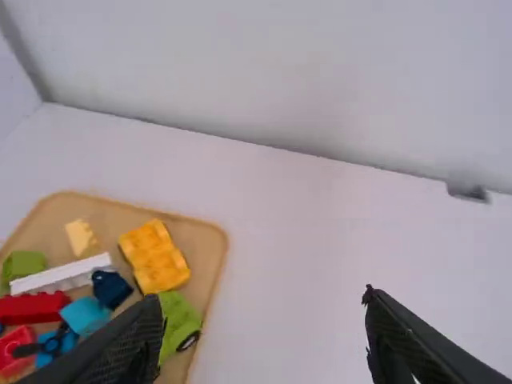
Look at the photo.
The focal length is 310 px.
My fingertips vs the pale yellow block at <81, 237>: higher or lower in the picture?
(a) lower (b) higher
(a)

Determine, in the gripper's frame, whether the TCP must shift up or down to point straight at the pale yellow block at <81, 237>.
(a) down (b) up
(a)

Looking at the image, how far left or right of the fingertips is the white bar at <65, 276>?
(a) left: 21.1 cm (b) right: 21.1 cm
(a)

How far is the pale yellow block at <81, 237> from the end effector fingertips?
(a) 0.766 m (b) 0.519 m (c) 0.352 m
(c)

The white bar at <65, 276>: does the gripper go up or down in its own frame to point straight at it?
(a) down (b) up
(a)

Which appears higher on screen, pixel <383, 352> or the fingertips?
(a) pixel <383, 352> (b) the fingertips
(b)

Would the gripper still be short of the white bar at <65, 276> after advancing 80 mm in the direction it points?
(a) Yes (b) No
(a)

